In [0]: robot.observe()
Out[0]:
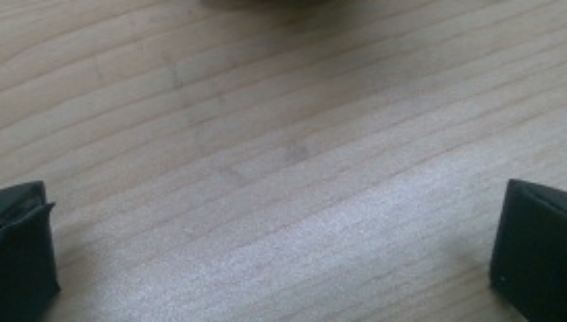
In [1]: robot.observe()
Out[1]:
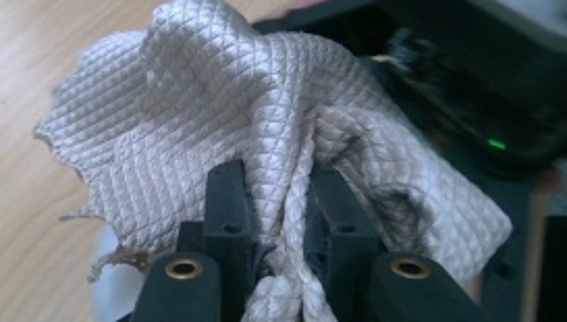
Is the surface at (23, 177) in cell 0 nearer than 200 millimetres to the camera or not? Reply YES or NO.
YES
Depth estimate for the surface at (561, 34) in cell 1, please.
About 66 millimetres
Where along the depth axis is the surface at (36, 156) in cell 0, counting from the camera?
About 106 millimetres
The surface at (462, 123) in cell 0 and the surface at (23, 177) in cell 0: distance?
About 112 millimetres
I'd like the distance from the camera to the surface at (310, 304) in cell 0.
About 98 millimetres
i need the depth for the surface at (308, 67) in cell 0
About 127 millimetres
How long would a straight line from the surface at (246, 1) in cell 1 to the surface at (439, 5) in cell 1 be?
About 326 millimetres
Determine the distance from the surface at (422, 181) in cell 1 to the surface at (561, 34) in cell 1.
About 34 millimetres
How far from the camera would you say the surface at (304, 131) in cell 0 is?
About 117 millimetres
